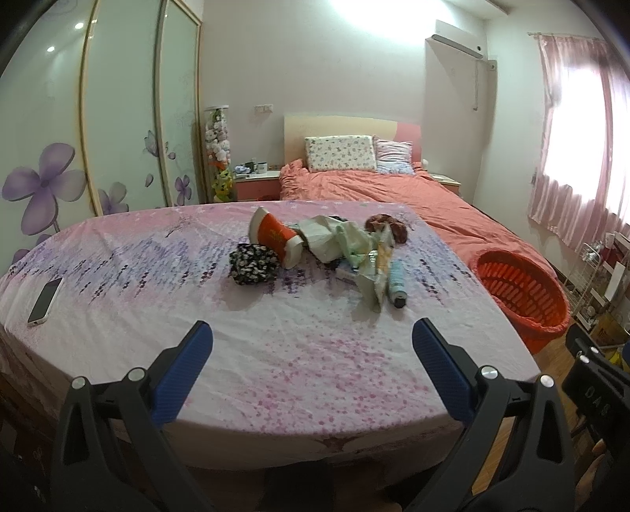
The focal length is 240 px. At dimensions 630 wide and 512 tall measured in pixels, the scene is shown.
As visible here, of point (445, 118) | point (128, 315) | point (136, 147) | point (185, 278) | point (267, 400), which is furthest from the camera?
point (445, 118)

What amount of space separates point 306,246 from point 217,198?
213.4 cm

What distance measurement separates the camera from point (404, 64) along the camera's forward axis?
1820 mm

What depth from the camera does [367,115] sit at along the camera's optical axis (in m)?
2.115

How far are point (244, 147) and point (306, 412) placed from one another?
241.6cm

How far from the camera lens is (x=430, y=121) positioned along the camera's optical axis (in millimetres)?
2172

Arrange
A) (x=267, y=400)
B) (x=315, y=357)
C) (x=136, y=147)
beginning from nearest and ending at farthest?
1. (x=267, y=400)
2. (x=315, y=357)
3. (x=136, y=147)

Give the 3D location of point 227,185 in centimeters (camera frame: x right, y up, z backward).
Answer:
(-82.9, 70.0, -216.5)

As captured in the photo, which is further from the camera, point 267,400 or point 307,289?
point 307,289

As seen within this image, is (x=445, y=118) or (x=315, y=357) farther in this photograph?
(x=445, y=118)

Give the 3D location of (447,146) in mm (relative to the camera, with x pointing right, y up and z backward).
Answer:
(1586, 1320, -2331)

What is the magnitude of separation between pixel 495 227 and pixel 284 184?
58.20 inches

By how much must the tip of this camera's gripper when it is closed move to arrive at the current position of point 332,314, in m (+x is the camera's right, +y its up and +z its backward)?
(0.023, -0.034, -0.159)

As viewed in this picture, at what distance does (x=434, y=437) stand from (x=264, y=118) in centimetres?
248.2

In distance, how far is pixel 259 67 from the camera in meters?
1.748

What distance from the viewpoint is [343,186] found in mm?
1724

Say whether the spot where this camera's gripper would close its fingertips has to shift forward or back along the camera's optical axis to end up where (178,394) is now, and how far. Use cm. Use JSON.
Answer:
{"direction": "back", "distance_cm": 6.0}

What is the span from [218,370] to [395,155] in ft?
7.937

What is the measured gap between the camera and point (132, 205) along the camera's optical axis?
1.096 meters

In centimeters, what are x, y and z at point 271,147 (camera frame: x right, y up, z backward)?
(-41.6, 108.2, -219.1)

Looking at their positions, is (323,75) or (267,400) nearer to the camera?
(267,400)

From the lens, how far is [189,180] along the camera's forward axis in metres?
1.898

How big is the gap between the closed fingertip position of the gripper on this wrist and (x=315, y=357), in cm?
12.4

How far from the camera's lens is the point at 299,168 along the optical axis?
1.999m

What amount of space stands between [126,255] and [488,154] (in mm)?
3500

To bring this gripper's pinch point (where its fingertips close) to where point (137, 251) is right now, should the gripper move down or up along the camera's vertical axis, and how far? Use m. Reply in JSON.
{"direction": "up", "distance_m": 0.047}

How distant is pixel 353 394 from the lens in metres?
0.197
